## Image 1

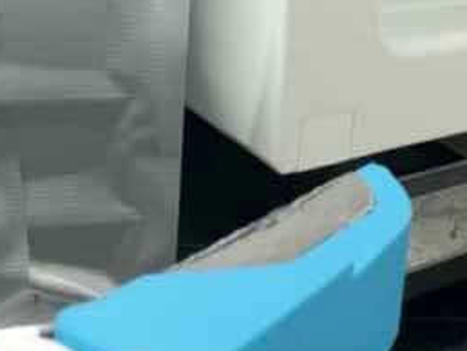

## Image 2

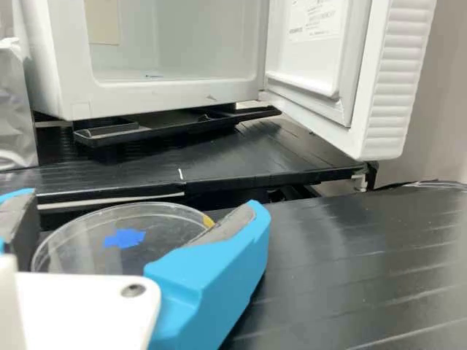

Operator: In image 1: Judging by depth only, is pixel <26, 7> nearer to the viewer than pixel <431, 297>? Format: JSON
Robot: {"result": true}
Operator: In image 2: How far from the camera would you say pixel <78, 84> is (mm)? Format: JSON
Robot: {"result_mm": 320}
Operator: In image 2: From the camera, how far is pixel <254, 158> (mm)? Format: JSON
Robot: {"result_mm": 348}
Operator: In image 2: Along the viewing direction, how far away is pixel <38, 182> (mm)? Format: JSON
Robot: {"result_mm": 280}
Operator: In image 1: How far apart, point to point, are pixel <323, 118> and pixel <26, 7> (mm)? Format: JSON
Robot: {"result_mm": 86}
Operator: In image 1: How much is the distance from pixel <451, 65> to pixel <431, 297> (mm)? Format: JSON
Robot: {"result_mm": 70}
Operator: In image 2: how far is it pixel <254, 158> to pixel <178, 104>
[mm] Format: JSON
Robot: {"result_mm": 138}
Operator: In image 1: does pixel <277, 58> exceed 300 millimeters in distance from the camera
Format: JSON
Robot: {"result": false}
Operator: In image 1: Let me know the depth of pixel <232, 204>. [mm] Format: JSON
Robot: {"result_mm": 284}
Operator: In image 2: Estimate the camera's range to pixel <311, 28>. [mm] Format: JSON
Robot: {"result_mm": 331}
